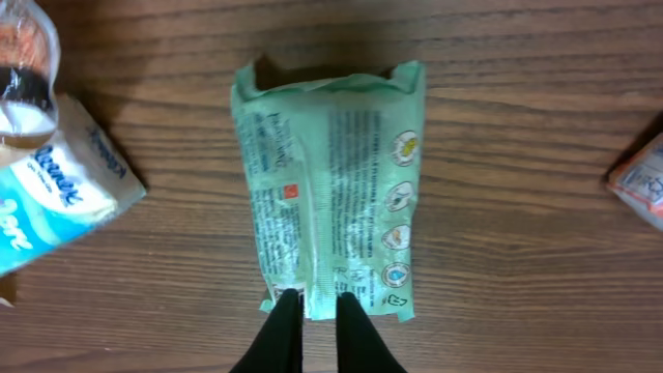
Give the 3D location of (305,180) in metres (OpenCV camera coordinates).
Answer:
(-0.009, -0.002, 0.123)

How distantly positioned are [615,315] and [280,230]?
0.609 feet

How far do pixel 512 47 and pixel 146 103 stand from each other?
15.0cm

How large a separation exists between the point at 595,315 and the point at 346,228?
0.153 meters

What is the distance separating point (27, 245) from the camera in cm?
13.8

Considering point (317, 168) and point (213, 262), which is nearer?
point (317, 168)

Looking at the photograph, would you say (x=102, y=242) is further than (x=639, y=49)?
Yes

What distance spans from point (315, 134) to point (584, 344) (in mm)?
196

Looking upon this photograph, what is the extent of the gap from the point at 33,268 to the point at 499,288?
0.830 ft

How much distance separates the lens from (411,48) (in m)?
0.130

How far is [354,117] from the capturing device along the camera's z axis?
0.370 feet

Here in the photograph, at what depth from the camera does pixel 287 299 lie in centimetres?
8.6

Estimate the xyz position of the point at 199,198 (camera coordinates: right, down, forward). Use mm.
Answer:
(-62, 6, 161)

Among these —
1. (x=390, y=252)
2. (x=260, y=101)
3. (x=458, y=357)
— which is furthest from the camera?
(x=458, y=357)

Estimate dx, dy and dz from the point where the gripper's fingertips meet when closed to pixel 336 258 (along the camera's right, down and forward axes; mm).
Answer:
(3, -5, 43)

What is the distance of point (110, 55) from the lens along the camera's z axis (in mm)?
136

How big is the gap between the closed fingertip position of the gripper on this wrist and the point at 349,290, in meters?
0.051

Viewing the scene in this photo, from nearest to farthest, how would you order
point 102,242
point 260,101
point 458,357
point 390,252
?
point 260,101
point 390,252
point 102,242
point 458,357

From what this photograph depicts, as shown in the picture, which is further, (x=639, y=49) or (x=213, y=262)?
(x=213, y=262)

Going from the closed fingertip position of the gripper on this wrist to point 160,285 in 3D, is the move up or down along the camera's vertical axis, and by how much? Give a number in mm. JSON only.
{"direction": "down", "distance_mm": 21}

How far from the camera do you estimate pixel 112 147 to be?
0.146 metres

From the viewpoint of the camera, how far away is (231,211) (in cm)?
16.3

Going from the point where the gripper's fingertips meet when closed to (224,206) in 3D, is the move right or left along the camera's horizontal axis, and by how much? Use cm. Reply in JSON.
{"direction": "left", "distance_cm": 5.0}

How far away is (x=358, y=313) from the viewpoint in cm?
7.8

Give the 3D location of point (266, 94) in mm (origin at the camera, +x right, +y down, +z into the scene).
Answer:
(-21, -31, 114)

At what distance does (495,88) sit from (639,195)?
0.230 ft

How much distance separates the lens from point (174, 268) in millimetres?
180
